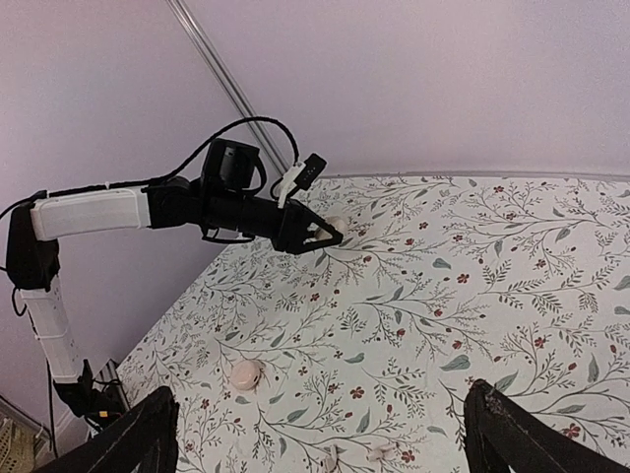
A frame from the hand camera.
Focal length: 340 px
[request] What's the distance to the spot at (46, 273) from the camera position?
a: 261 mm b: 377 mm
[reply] b
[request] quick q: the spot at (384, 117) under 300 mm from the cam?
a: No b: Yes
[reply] a
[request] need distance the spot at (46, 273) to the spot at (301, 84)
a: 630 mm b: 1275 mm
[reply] a
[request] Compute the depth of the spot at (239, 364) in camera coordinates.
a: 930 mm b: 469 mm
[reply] b
